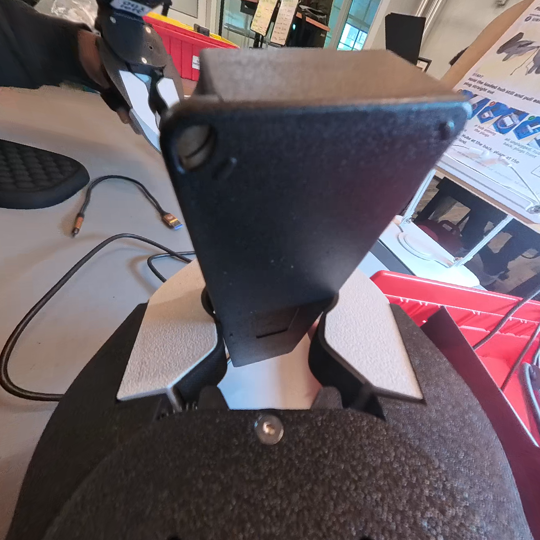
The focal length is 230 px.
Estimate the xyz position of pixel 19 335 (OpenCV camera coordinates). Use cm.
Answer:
(-19.8, 5.2, 17.9)

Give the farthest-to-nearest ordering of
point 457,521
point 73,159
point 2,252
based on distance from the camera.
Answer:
point 73,159 → point 2,252 → point 457,521

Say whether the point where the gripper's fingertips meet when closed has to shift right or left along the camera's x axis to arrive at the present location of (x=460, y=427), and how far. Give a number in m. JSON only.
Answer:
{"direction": "right", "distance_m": 0.045}

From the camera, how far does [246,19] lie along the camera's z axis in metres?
4.02

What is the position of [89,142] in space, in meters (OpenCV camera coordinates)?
(-0.334, -0.236, 0.419)

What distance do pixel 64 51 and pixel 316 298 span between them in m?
0.45

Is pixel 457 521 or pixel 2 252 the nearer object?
pixel 457 521

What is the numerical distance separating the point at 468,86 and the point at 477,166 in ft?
0.46

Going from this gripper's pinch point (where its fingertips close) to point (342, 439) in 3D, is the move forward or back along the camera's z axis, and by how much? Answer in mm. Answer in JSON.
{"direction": "back", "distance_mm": 96}

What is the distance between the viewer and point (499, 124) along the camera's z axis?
33.2 centimetres

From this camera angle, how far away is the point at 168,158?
0.04 m

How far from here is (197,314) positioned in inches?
3.32

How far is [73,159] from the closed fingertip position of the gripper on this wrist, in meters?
0.43

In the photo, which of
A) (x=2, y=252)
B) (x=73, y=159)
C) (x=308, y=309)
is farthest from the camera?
(x=73, y=159)

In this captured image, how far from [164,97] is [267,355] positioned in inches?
14.15

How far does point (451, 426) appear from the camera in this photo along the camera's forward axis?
0.05m

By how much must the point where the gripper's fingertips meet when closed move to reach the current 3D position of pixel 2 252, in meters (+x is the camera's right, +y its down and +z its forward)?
(-0.272, -0.010, 0.086)

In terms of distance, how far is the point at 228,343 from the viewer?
10.4 centimetres

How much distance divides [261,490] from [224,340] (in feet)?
0.21

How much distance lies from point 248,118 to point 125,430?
0.228 ft

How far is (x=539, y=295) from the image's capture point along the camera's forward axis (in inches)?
59.09

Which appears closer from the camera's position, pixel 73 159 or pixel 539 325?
pixel 539 325

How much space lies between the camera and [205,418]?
0.167ft

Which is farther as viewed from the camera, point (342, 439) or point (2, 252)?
point (2, 252)

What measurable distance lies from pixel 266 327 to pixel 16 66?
1.486 ft

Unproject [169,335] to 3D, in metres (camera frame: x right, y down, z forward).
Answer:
(-0.034, 0.022, 0.076)

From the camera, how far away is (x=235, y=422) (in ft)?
0.17
